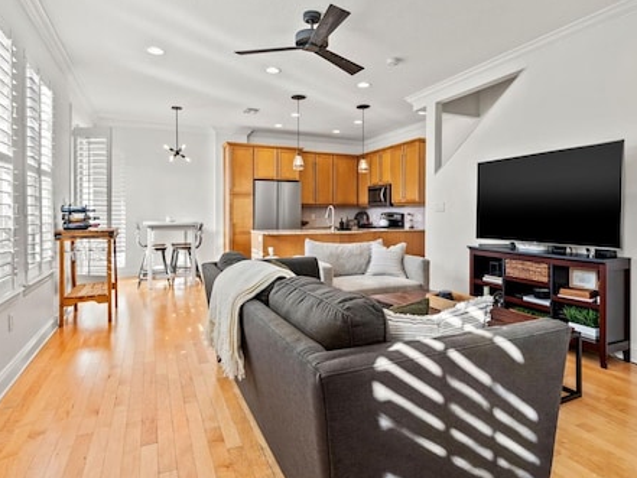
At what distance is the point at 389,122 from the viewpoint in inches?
272

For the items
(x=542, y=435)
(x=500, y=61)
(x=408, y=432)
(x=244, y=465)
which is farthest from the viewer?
(x=500, y=61)

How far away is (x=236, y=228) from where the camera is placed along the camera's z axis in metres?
7.23

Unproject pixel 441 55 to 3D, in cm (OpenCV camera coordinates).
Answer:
(125, -185, 398)

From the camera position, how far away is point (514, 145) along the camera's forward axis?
3974 mm

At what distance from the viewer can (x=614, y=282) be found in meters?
3.05

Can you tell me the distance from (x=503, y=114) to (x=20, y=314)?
4.57 m

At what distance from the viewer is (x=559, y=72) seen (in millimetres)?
3497

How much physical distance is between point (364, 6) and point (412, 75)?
5.53ft

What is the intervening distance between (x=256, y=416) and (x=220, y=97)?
4.60 m

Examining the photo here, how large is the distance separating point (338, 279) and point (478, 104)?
3.08 meters

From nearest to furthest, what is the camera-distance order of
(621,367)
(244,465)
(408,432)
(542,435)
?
1. (408,432)
2. (542,435)
3. (244,465)
4. (621,367)

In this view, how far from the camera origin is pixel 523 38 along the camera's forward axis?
140 inches

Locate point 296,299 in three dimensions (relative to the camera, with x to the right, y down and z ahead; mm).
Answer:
(-79, 231, 1604)

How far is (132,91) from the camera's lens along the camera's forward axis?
539cm

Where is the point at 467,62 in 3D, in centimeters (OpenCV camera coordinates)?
(158, -186, 415)

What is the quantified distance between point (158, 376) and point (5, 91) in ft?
6.96

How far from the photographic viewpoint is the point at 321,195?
794 cm

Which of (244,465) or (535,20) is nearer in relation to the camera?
(244,465)

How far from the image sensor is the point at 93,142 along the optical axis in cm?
601

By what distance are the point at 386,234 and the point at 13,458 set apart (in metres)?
4.97

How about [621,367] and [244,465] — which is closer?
[244,465]

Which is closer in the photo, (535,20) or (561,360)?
(561,360)
